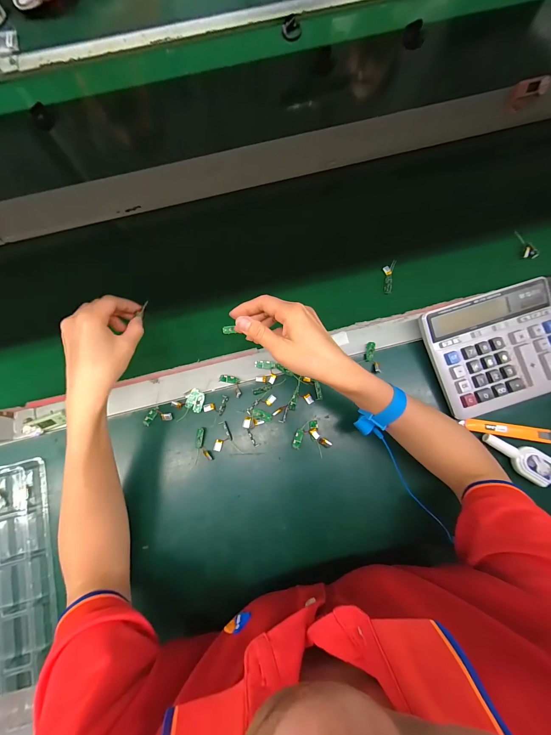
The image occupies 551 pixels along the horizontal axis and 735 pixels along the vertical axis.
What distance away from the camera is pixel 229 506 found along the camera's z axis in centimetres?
39.0

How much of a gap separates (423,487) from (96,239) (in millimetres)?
985

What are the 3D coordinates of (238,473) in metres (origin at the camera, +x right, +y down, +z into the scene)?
(-0.052, 0.148, 0.397)

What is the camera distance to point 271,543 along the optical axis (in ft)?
1.223

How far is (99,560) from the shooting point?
0.993 ft

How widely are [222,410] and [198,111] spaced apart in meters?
1.021

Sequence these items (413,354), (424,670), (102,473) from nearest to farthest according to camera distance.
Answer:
(424,670), (102,473), (413,354)

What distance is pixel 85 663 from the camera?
237 mm

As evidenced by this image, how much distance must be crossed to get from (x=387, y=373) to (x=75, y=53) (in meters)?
0.863

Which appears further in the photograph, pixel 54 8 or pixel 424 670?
pixel 54 8

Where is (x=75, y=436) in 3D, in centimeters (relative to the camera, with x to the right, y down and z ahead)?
(-20.5, 7.1, 29.3)

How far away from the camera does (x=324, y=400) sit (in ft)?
1.345

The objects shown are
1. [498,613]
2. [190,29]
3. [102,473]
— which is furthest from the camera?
[190,29]

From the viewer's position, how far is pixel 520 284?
0.398m

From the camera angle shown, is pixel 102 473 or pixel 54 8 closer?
pixel 102 473

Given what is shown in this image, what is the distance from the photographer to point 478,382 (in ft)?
1.283

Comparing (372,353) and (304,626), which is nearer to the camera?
(304,626)

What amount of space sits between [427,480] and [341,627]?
0.214 meters

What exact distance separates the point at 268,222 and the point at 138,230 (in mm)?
481

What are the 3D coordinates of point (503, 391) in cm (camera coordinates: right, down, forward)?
(30.4, 3.1, 38.1)

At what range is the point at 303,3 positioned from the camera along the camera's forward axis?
22.72 inches

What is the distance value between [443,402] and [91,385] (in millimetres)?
443

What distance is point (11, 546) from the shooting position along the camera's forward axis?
37.8cm
